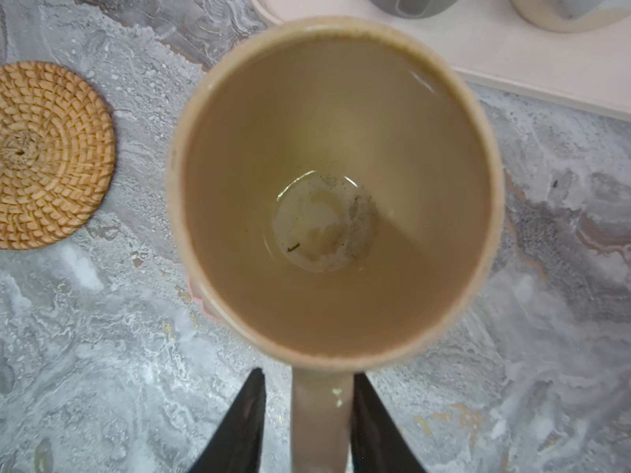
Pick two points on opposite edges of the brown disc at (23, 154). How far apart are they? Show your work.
True span: about 11.7 cm
Opposite edges: (10, 248), (36, 62)
Span in pixels = sqrt((36 - 10)^2 + (248 - 62)^2) = 188 px
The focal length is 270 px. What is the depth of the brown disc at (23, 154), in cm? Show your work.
Distance from the camera = focal length * true span / span in pixels = 270 * 11.7 / 188 = 16.8 cm
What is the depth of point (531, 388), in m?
0.162
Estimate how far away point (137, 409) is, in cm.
16.0
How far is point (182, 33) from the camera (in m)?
0.187
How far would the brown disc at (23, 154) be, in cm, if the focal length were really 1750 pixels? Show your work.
Distance from the camera = focal length * true span / span in pixels = 1750 * 11.7 / 188 = 108.9 cm
